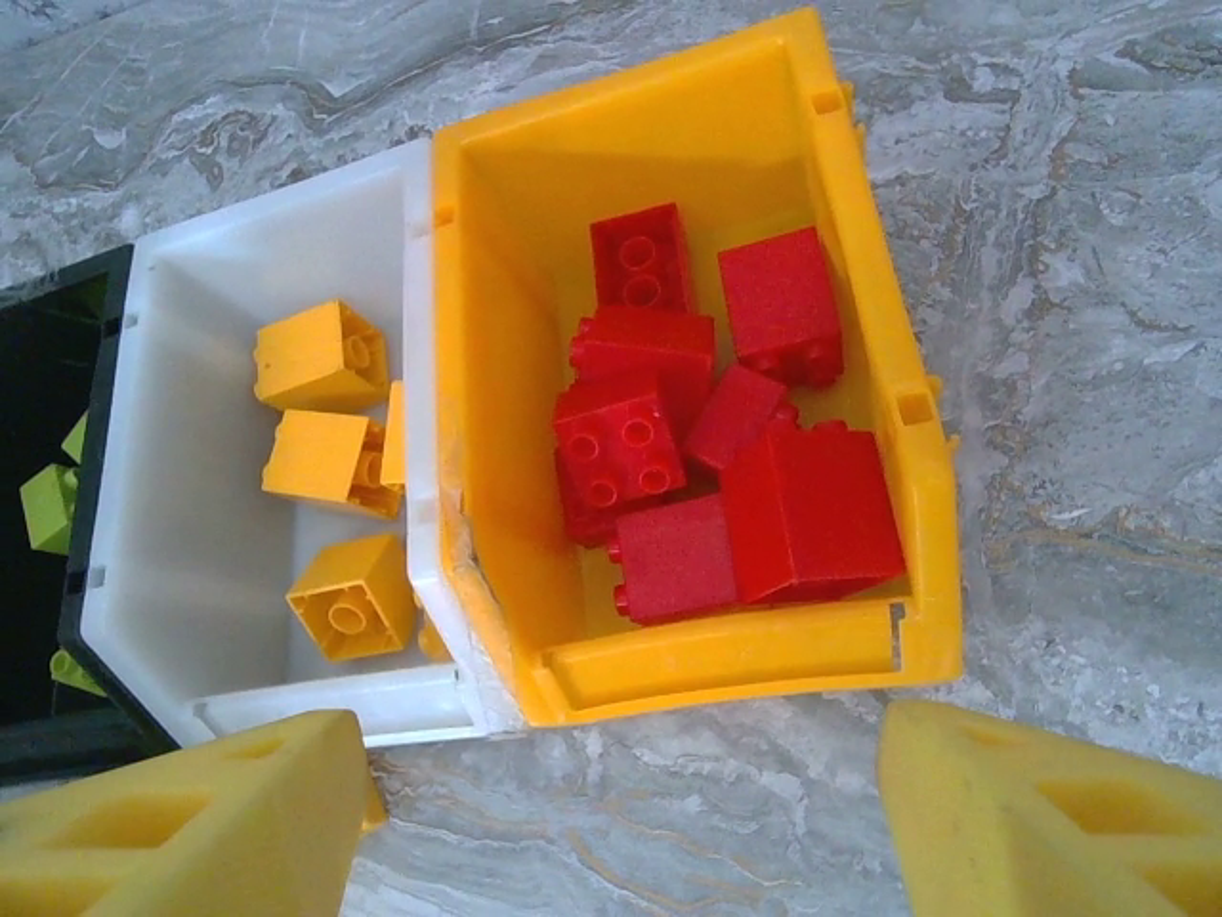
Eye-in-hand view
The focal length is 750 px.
Question: Edge to edge, how wide is the orange-yellow container seen at (x=736, y=128), in metres?
Answer: 0.121 m.

Question: How long is the orange-yellow container seen at (x=736, y=128), measured along its longest visible side, in metres?
Answer: 0.180 m.

Question: Please identify which of the small lime green brick seen at (x=48, y=495) and the orange-yellow container seen at (x=736, y=128) is nearest the camera.
Answer: The orange-yellow container.

